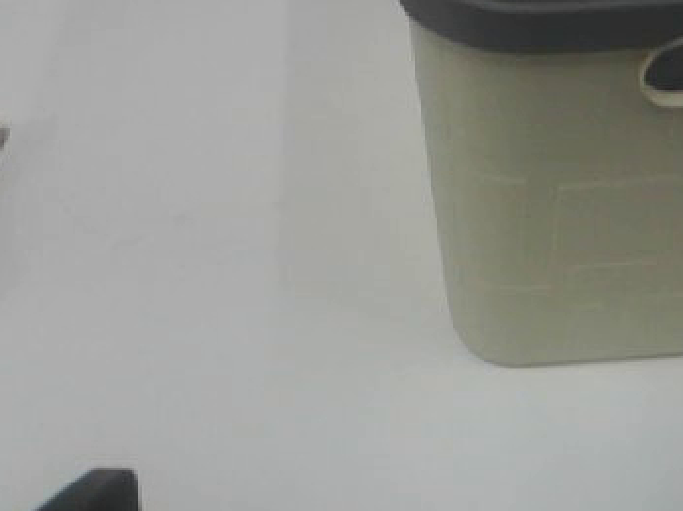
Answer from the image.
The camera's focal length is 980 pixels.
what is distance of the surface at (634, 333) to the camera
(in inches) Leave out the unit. 17.1
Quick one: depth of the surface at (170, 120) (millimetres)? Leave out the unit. 619
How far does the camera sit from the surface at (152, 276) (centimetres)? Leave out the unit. 53.3
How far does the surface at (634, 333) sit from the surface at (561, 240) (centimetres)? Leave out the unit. 8.2
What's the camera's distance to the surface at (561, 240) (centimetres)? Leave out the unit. 38.0
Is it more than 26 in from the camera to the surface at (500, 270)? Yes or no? no
